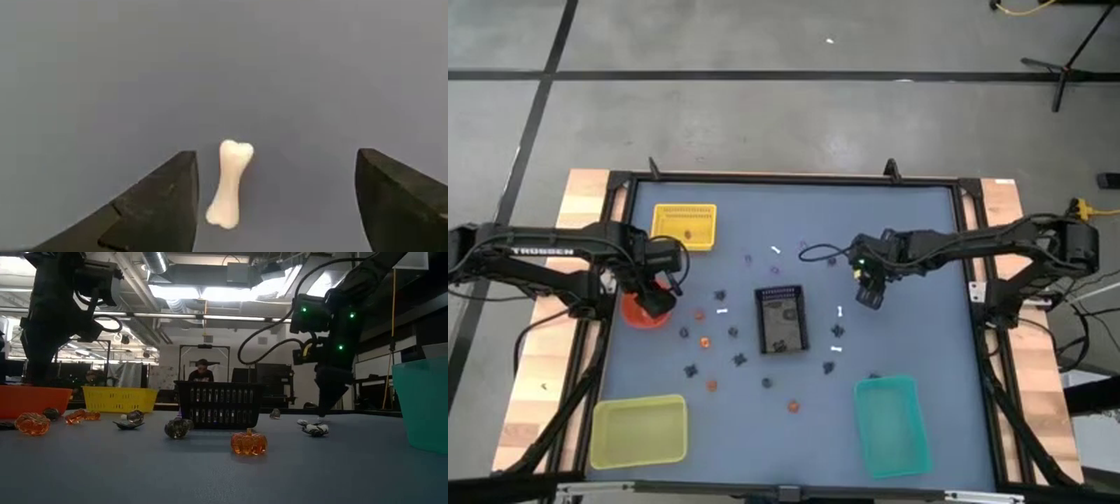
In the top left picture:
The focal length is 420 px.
> Is the small white bone at pixel (228, 183) positioned to the left or right of the gripper in this frame?
(1) right
(2) left
2
> please estimate depth for the small white bone at pixel (228, 183)
(1) 3 cm
(2) 12 cm
(3) 4 cm
(4) 7 cm
2
